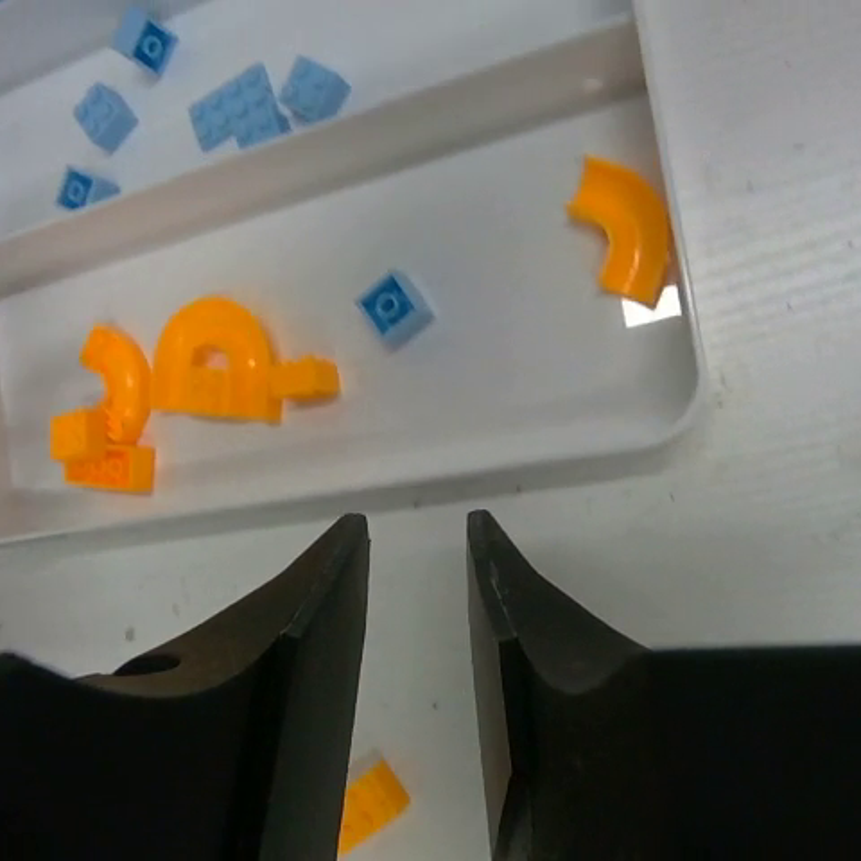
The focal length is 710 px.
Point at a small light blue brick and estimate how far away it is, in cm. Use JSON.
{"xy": [104, 115], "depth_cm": 25.0}
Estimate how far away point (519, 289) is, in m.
0.21
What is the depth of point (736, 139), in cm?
19.0
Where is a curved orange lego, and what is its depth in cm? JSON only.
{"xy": [614, 201], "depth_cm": 19.2}
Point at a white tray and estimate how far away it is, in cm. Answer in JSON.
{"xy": [443, 178], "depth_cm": 21.7}
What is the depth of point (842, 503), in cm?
18.2
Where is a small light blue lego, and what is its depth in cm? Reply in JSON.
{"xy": [395, 309], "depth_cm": 21.1}
